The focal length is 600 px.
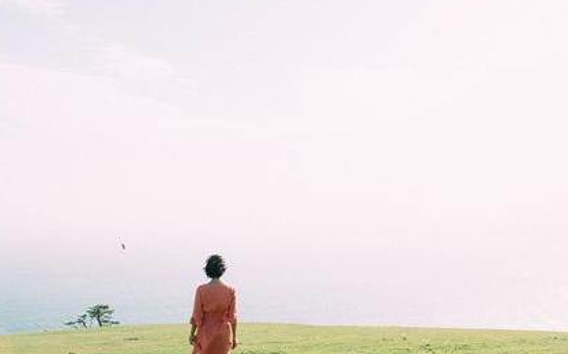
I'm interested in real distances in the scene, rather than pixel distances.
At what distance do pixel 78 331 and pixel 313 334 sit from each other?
851 inches

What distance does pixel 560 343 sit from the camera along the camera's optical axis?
30289mm

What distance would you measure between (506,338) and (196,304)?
24.9m

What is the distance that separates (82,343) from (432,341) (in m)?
22.6

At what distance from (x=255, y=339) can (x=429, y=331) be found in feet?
39.3

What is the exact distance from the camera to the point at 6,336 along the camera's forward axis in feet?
151

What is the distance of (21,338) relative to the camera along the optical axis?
44444 mm

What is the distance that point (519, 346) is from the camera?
29664 millimetres

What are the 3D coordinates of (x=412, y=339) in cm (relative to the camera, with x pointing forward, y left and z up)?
(3457, -714, -921)

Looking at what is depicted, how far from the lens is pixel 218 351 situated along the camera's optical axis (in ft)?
45.2

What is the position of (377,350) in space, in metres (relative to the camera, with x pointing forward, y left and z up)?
(29.48, -4.49, -8.43)

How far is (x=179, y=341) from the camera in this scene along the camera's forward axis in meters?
37.3

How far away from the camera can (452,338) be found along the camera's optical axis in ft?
115

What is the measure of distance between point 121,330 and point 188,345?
52.1 feet

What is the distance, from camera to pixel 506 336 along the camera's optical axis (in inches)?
1362

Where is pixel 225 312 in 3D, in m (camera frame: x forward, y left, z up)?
(13.97, 1.38, -3.19)

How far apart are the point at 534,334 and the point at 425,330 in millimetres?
7754

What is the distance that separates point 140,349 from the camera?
33679 mm
